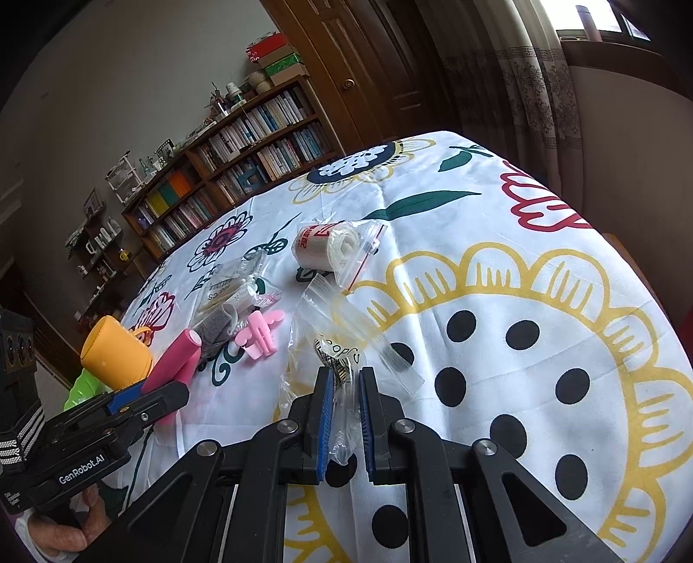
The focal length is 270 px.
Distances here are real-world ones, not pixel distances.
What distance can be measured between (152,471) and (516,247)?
32.9 centimetres

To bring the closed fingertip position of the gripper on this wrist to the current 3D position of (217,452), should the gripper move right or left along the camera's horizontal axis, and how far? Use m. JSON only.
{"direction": "left", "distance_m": 0.037}

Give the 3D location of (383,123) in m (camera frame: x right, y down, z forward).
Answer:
(0.214, -1.129, 1.368)

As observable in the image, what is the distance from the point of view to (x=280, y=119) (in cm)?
121.3

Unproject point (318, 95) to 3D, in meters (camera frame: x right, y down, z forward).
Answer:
(-0.181, -1.245, 1.217)

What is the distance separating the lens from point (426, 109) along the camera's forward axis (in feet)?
4.232

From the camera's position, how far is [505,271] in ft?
0.470

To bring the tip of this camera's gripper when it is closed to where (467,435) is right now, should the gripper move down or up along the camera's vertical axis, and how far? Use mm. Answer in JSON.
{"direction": "down", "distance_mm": 19}

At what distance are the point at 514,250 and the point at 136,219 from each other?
90.20 inches

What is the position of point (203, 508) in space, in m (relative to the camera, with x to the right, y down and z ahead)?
(-0.033, 0.046, 0.040)

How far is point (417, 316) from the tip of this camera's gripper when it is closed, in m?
0.053

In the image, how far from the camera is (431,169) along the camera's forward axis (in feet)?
0.898

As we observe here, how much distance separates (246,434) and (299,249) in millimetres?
139

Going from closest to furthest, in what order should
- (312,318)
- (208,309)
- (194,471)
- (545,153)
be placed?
(194,471) → (312,318) → (208,309) → (545,153)

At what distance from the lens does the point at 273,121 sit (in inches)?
48.05

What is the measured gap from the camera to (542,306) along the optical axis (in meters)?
0.117

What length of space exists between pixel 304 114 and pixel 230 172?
1.908 ft

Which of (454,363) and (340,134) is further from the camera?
(340,134)

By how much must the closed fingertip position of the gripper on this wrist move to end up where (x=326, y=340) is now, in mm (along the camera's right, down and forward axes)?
(-12, -19, 2)

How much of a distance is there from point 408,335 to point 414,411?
44mm

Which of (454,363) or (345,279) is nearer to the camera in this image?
(454,363)

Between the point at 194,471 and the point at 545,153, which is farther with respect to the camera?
the point at 545,153

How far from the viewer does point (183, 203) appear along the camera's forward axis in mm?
1503

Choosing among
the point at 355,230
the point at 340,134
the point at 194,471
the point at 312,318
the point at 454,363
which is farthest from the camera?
the point at 340,134

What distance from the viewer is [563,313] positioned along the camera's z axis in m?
0.108

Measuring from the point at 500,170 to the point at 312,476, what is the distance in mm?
295

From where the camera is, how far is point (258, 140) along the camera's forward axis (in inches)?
50.68
